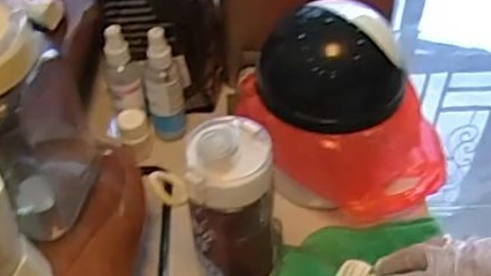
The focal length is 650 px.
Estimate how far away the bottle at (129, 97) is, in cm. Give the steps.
Endpoints: (120, 26), (126, 143)
Physical span ≈ 12.3 cm
Span in the image = √((126 − 120)² + (143 − 26)²) = 117 px
Distance = focal length × physical span / span in the image = 650 × 12.3 / 117 = 68.3 cm
